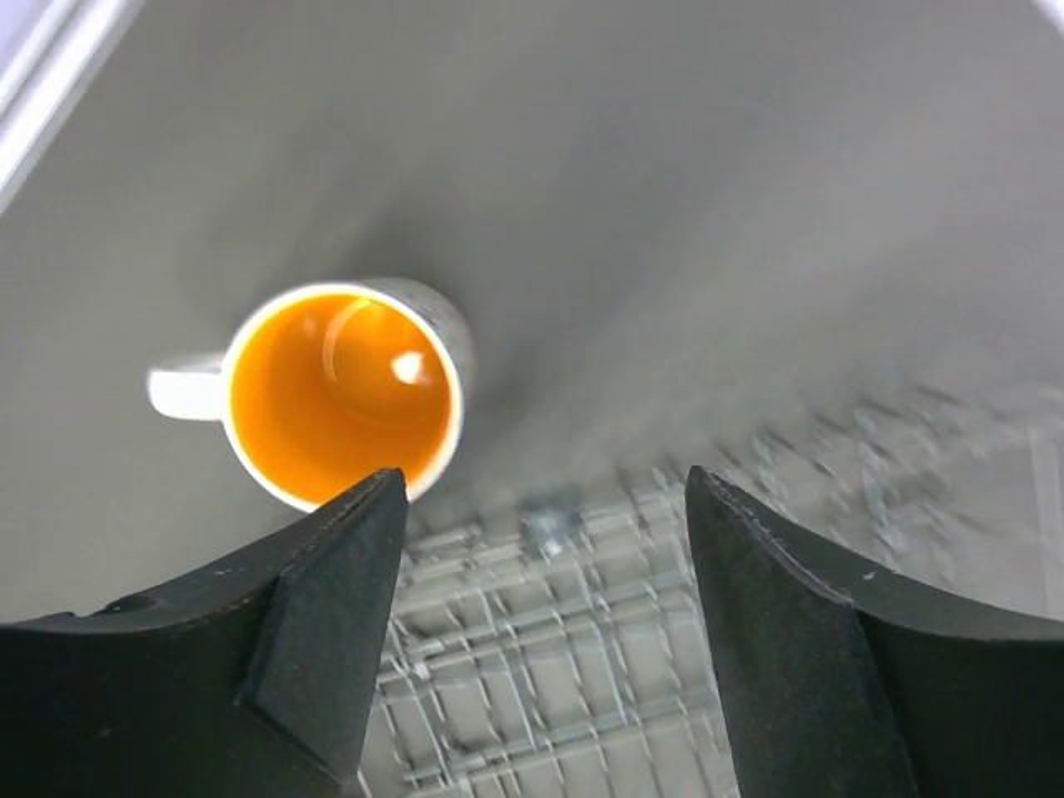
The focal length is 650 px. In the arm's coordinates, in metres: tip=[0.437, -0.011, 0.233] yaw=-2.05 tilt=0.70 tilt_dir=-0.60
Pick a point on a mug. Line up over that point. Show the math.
Mug: at (341, 383)
Where the gripper would land: (511, 368)
Error right in the picture: about -0.087 m
Error up in the picture: about -0.004 m
Picture right, in the arm's axes = (cos(yaw), sin(yaw)) = (cos(-2.05), sin(-2.05)) = (-0.461, -0.887)
Picture up, in the arm's axes = (-sin(yaw), cos(yaw)) = (0.887, -0.461)
Move = error right * picture right + error up * picture up = -0.087 * (-0.461, -0.887) + (-0.004) * (0.887, -0.461) = (0.037, 0.079) m
Target = tip + move = (0.437, -0.011) + (0.037, 0.079) = (0.474, 0.068) m
Length of the move = sqrt(0.037^2 + 0.079^2) = 0.087 m
Lined up before the move (within 0.02 m)? 0.087 >= 0.02, so no
